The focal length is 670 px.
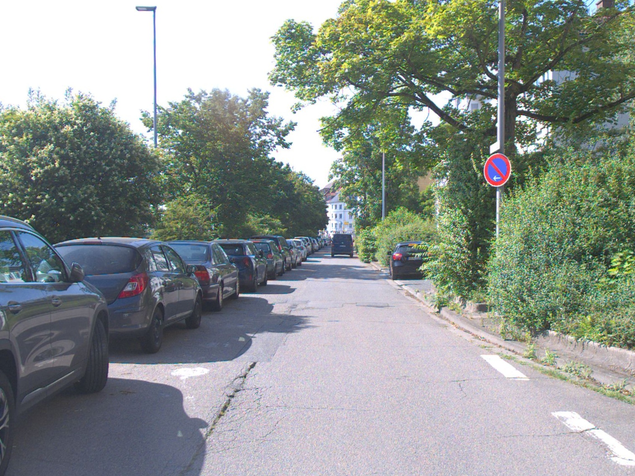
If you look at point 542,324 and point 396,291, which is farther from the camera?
point 396,291

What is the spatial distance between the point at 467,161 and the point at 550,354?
18.9 ft

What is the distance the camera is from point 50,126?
12.2 m

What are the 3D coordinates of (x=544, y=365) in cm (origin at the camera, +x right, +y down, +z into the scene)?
(283, 152, 826)

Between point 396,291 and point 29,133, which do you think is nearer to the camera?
point 29,133

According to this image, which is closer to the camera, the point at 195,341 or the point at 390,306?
the point at 195,341

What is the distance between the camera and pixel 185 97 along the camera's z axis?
29.6 meters

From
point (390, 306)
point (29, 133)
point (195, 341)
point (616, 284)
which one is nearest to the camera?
point (616, 284)

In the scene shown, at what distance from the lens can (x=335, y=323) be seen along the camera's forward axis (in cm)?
1248

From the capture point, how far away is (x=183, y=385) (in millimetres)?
7114

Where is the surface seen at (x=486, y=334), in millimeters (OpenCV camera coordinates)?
(2710, 1481, 10660)

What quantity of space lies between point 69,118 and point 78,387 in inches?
296

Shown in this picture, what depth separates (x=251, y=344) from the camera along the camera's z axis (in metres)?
10.0

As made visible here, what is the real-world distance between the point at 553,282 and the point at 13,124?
31.9ft

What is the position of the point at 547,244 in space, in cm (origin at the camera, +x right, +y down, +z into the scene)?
(352, 10, 1015)

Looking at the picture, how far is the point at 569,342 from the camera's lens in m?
8.83

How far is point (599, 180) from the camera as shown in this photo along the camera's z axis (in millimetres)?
9992

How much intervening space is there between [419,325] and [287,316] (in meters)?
2.79

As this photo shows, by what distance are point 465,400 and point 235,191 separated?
75.1 ft

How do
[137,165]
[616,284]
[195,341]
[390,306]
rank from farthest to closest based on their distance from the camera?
[390,306], [137,165], [195,341], [616,284]

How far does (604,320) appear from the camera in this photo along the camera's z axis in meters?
8.13

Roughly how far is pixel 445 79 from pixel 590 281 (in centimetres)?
913

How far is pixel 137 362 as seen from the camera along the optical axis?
27.9 ft
